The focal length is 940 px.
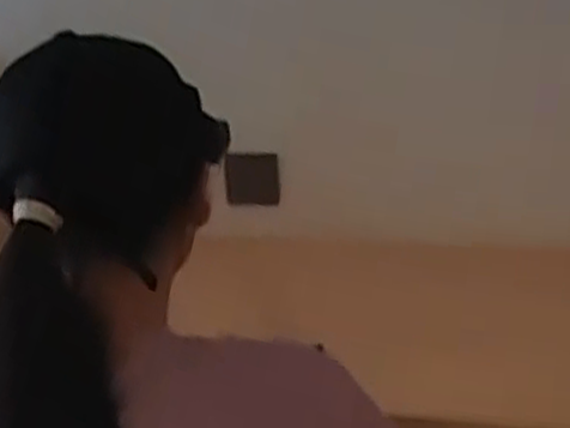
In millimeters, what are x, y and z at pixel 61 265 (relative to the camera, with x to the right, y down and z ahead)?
(-150, 35, 626)

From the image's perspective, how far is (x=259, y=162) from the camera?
144.1 centimetres

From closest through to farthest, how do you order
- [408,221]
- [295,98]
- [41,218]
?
[41,218] < [295,98] < [408,221]

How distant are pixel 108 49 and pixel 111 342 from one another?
0.212 metres

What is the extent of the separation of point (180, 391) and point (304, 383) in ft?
0.277

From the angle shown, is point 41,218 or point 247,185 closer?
point 41,218

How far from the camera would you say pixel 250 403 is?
0.639m

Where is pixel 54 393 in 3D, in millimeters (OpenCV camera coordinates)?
(-155, 121, 628)

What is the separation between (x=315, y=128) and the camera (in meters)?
1.316

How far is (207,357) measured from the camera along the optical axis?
648 mm

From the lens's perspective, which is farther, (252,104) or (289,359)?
(252,104)

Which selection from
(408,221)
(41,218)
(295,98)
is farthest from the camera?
(408,221)

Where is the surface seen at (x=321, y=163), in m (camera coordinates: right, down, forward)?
(0.053, -0.074, 1.382)

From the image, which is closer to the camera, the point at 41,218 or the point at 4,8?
the point at 41,218

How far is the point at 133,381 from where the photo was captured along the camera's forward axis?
64.1 cm

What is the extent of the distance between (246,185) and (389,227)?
22.8 centimetres

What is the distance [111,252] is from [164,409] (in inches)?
4.41

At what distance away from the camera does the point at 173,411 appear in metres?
0.640

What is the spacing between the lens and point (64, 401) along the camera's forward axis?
629 millimetres

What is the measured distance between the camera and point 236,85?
4.289 feet

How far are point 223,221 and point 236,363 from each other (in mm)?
828

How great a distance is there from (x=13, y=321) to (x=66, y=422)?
7.8cm

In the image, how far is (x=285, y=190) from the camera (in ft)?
4.812
